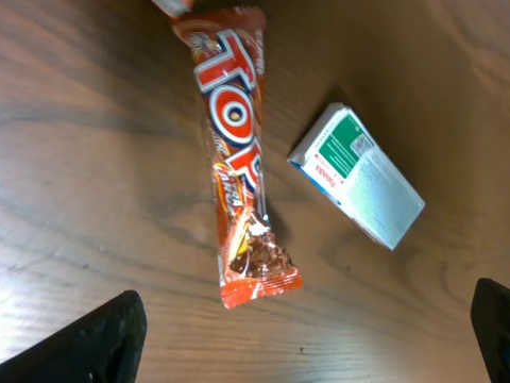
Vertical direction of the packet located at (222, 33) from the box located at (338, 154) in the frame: up
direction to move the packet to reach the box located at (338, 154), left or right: right
